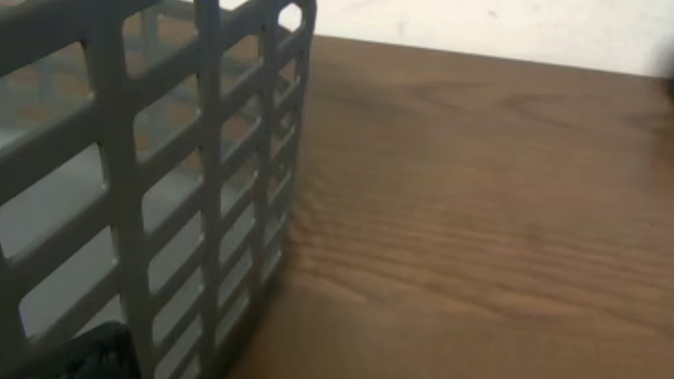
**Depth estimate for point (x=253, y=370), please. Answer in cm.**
about 29.1 cm

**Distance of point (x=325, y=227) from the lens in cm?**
about 37.5 cm

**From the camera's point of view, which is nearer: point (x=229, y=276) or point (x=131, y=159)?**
point (x=131, y=159)

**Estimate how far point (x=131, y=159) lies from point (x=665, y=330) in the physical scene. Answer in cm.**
about 29.3 cm

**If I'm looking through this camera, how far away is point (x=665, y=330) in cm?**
about 31.2 cm

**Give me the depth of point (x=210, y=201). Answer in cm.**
about 19.7 cm

